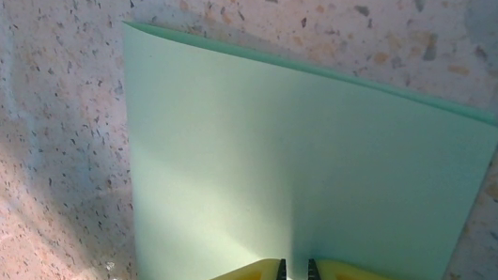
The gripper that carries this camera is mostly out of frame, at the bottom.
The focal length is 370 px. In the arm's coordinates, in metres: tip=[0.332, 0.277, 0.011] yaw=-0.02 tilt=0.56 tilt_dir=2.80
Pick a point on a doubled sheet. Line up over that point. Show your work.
Doubled sheet: pixel (301, 155)
Where the gripper would land: (303, 270)
Gap right in the image ≈ -0.001 m
Gap up in the image ≈ 0.032 m
Image right, in the arm's axes = (cos(yaw), sin(yaw)) = (cos(-0.02), sin(-0.02)) = (1.000, -0.020)
Image up, in the arm's axes = (-sin(yaw), cos(yaw)) = (0.020, 1.000)
Move = gap right × image right + gap up × image up = -0.001 × (1.000, -0.020) + 0.032 × (0.020, 1.000) = (0.000, 0.032) m
New position = tip + move = (0.332, 0.277) + (0.000, 0.032) = (0.332, 0.309) m
Distance to move = √(0.000² + 0.032²) = 0.032 m
Lined up to begin with (within 0.02 m)? 0.032 ≥ 0.02, so no
